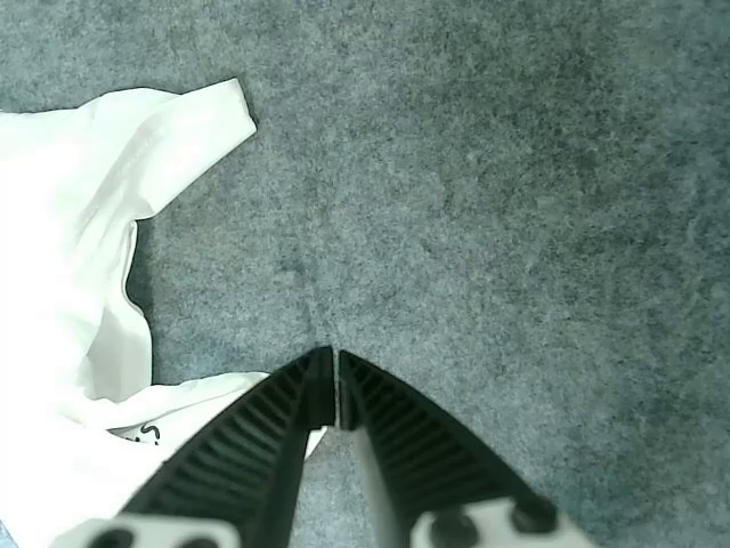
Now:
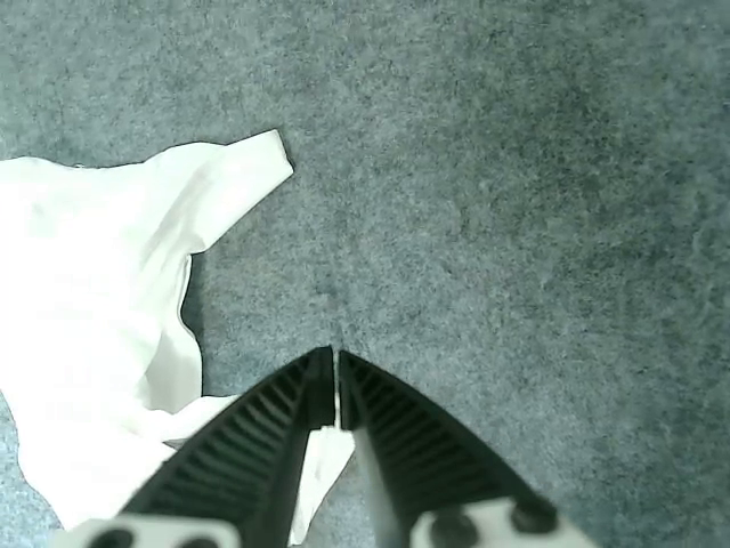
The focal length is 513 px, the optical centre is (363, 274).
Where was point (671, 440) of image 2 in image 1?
[644, 429]
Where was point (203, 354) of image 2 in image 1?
[153, 331]
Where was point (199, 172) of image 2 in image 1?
[144, 128]
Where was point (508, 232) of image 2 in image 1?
[494, 210]
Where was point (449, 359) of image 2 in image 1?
[425, 343]
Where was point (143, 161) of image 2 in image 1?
[75, 107]
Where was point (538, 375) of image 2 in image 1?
[517, 362]
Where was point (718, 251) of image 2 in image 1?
[711, 240]
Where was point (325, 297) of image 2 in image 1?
[291, 274]
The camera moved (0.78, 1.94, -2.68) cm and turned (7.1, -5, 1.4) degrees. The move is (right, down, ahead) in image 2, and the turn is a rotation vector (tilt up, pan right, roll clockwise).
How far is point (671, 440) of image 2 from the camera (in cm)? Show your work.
Match in image 1: (644, 429)
Lens distortion: small
Without the rotation = (644, 429) rotated by (-7.1, 5, -1.4) degrees = (726, 504)
Shift in y = 504 - 440 = 64 px
Pixels from centre = 504 - 274 = 230 px
Depth = (focal length × move down - pixels from centre × move ahead) / shift = (513 × 1.94 - 230 × (-2.68)) / 64 = (995.22 - (-616.4)) / 64 = 1611.62 / 64 = 25.2 cm
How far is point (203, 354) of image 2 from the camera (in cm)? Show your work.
Match in image 1: (153, 331)
Lens distortion: small
Without the rotation = (153, 331) rotated by (-7.1, 5, -1.4) degrees = (202, 398)
Shift in y = 398 - 354 = 44 px
Pixels from centre = 398 - 274 = 124 px
Depth = (focal length × move down - pixels from centre × move ahead) / shift = (513 × 1.94 - 124 × (-2.68)) / 44 = (995.22 - (-332.32)) / 44 = 1327.54 / 44 = 30.2 cm
